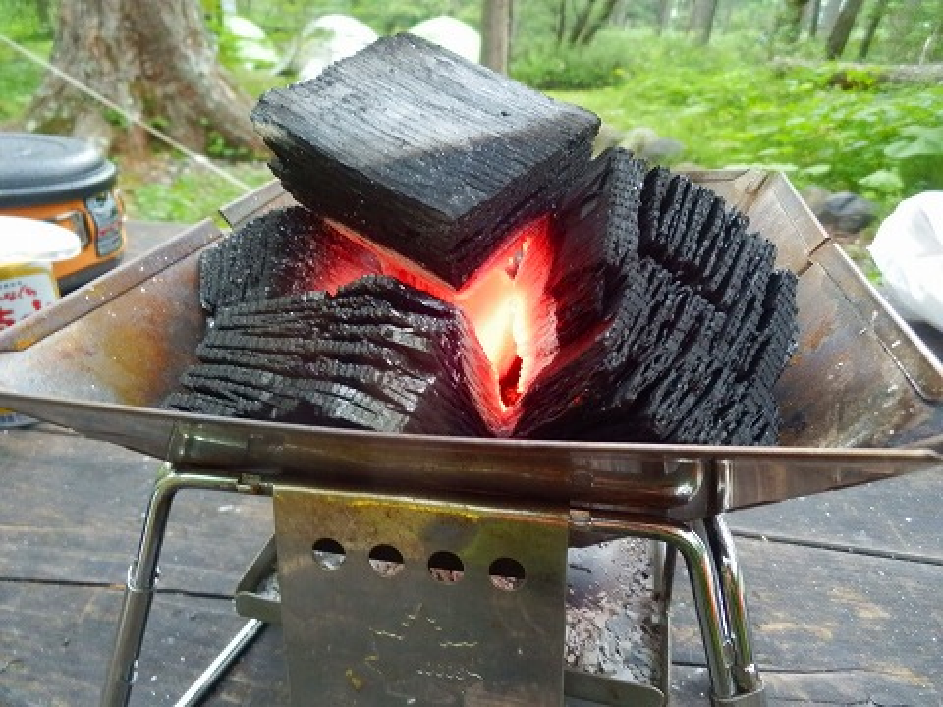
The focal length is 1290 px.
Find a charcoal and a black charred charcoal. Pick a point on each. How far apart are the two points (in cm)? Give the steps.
Charcoal: at (454, 213), depth: about 33.7 cm
Black charred charcoal: at (425, 150), depth: about 36.2 cm
Offset across the image: about 2.2 cm
Depth offset = 36.2 - 33.7 = 2.5 cm
Total distance = sqrt(offset across the image^2 + depth offset^2) = sqrt(2.2^2 + 2.5^2) = 3.3 cm
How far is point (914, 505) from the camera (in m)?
0.506
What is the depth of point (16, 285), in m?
0.469
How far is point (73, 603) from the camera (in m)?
0.448
